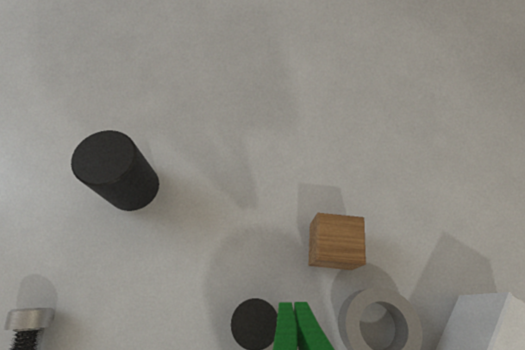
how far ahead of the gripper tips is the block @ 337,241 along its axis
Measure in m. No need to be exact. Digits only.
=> 0.06
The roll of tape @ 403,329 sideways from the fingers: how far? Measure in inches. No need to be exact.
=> right by 3
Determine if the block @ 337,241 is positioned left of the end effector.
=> Nope
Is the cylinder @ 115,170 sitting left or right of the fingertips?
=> left
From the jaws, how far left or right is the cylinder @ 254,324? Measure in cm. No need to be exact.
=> left by 2
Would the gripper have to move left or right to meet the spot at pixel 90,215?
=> left
